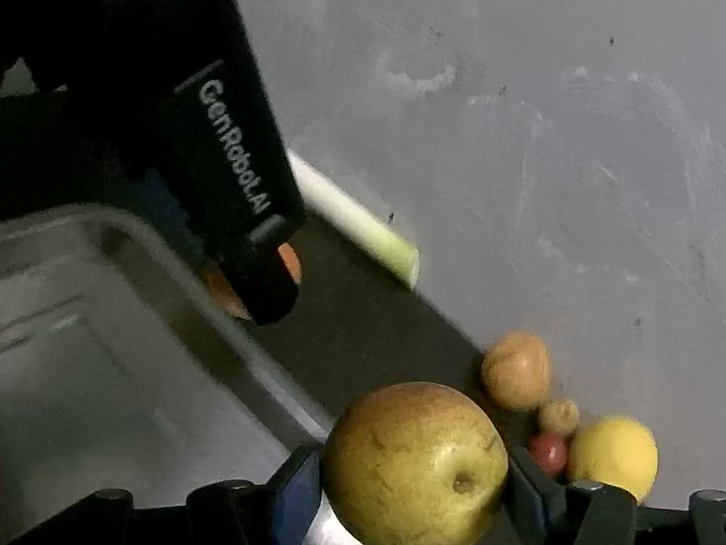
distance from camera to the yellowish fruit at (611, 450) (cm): 29.3
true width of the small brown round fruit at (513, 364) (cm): 4.0
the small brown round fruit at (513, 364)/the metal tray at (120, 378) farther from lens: small brown round fruit
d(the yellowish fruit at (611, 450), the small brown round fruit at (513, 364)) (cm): 7.3
